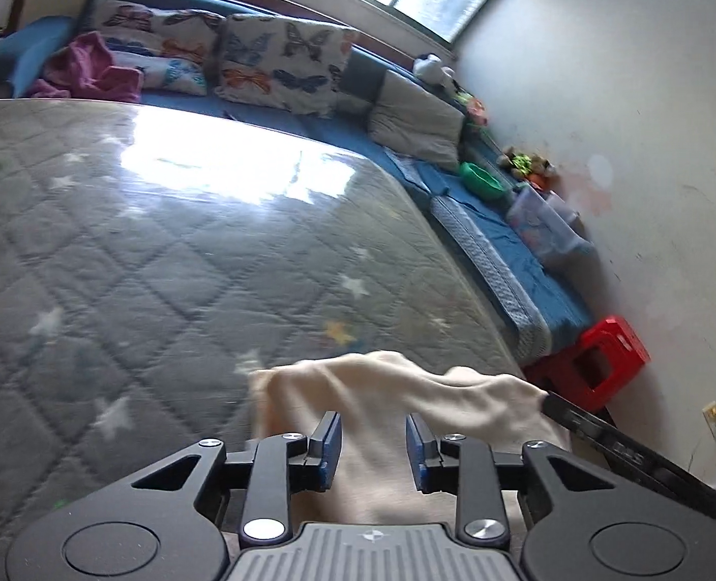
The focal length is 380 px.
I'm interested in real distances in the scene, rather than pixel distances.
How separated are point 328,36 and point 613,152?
1.540 m

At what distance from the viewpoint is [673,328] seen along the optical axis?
131.1 centimetres

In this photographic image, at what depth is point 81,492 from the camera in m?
0.112

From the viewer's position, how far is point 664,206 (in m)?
1.361

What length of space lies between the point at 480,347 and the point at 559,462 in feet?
0.911

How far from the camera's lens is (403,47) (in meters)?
2.330

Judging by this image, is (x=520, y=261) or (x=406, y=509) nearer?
(x=406, y=509)

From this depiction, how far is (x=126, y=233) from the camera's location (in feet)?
0.748

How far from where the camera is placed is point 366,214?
0.419 m

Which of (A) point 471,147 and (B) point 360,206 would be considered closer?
(B) point 360,206

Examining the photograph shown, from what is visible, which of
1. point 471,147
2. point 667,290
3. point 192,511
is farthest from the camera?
point 471,147

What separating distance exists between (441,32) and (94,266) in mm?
3092

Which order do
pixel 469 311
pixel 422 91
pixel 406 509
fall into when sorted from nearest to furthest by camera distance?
pixel 406 509 < pixel 469 311 < pixel 422 91

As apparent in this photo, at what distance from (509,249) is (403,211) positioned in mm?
1246

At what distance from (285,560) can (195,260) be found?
8.97 inches

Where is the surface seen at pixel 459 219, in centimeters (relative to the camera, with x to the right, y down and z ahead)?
(41.8, -30.1, 152.5)

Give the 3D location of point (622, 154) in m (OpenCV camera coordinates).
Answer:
(1.367, -0.765, 1.545)

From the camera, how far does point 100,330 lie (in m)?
0.173

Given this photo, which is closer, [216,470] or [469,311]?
[216,470]

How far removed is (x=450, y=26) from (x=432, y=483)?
3.198 metres

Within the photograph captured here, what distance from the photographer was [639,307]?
1.467m

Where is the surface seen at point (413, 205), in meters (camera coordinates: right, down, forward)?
(0.075, -0.117, 0.509)

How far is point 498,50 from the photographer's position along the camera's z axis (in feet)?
7.181
